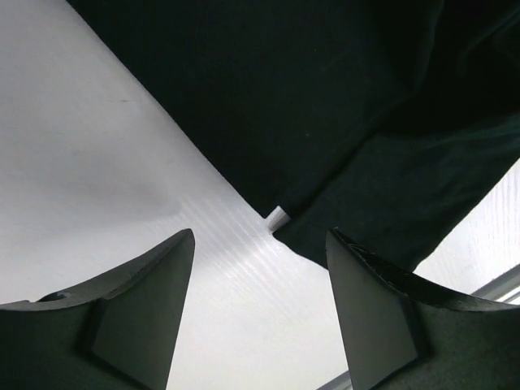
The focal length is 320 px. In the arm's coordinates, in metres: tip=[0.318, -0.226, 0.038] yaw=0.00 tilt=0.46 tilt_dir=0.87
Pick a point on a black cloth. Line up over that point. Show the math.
Black cloth: pixel (322, 103)
Going straight down, the gripper lands at: (245, 210)
Offset right in the image ~ 0.038 m
Offset up in the image ~ 0.054 m
Image right, in the arm's axes = (cos(yaw), sin(yaw)) = (cos(0.00), sin(0.00)) = (1.000, 0.000)
Image up, in the arm's axes = (-sin(yaw), cos(yaw)) = (0.000, 1.000)
Move = offset right * image right + offset up * image up = 0.038 * (1.000, 0.000) + 0.054 * (0.000, 1.000) = (0.038, 0.054) m
New position = tip + move = (0.318, -0.226) + (0.038, 0.054) = (0.356, -0.172) m
Distance to move = sqrt(0.038**2 + 0.054**2) = 0.066 m
Already lined up (within 0.02 m)? 0.066 >= 0.02, so no
